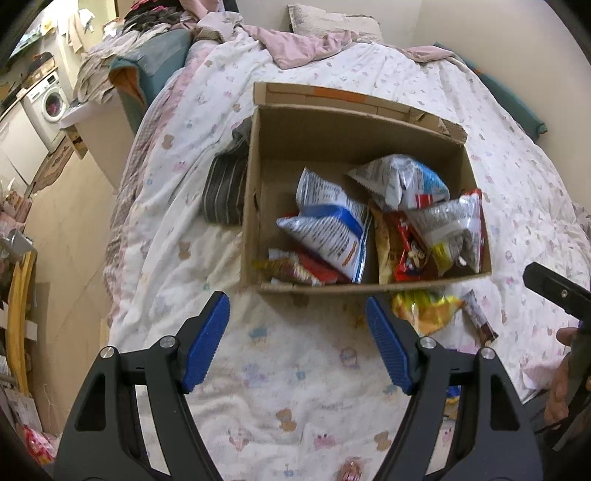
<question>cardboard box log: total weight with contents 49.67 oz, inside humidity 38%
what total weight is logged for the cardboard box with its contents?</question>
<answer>The logged total weight is 49.67 oz.</answer>
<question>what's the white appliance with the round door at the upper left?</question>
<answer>It's a front-loading washing machine.</answer>
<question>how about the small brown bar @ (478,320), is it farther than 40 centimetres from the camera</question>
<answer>Nope</answer>
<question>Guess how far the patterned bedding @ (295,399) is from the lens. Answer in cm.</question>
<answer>19.2</answer>
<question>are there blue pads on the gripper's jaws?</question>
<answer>Yes, both jaws have blue pads.</answer>
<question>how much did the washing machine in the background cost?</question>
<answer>can't tell from a photo</answer>
